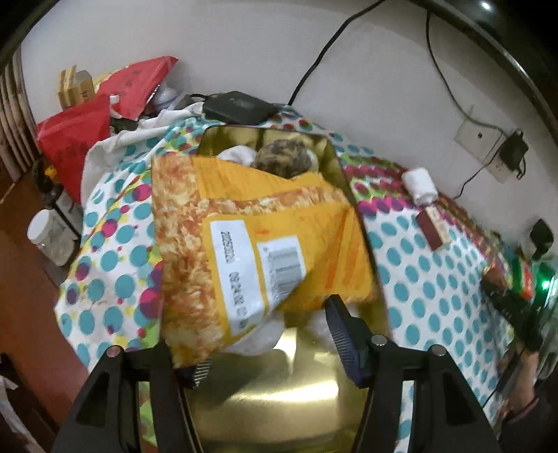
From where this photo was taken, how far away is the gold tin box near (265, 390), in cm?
14.0 cm
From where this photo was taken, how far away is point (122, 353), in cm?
6.0 cm
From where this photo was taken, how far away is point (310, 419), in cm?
13.0 cm
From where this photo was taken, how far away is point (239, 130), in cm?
23.4 cm
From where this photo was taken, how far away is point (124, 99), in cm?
27.9 cm
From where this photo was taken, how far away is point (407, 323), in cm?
19.0 cm
